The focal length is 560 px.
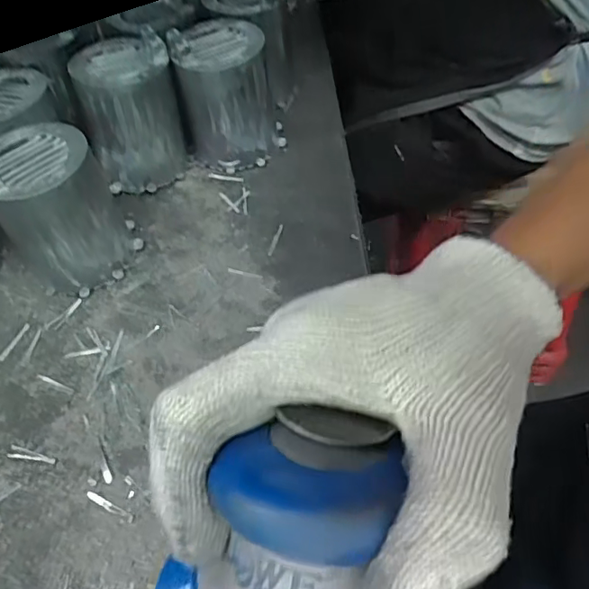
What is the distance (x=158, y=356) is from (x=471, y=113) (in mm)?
564

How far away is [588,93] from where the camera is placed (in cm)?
74.4

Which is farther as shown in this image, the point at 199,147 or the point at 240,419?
the point at 199,147

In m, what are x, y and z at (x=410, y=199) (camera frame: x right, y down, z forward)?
(0.175, -0.144, 0.847)

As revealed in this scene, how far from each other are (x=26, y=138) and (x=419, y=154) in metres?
0.51

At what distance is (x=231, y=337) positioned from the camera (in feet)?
1.43

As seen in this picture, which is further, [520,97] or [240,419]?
[520,97]

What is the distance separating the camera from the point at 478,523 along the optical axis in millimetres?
139

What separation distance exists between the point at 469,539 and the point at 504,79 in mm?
726

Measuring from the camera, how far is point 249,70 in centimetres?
49.5

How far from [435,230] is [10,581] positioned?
81.3 cm

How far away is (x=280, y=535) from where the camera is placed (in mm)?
152

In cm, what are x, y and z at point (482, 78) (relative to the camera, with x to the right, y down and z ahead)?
(24.4, -28.0, 72.7)

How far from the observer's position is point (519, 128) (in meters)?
0.78

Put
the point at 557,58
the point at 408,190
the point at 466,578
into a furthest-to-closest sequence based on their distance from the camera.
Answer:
the point at 408,190 > the point at 557,58 > the point at 466,578

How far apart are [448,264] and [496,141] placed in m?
0.63

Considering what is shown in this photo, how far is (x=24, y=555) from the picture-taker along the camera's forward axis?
0.35 m

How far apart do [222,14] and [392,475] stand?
1.708ft

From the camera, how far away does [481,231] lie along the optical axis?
1018 mm

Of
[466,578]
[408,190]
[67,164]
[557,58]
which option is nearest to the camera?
[466,578]

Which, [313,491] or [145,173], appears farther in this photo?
[145,173]

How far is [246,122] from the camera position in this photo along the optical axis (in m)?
0.53

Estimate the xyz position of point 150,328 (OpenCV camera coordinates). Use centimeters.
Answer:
(-11.7, 2.7, 45.5)
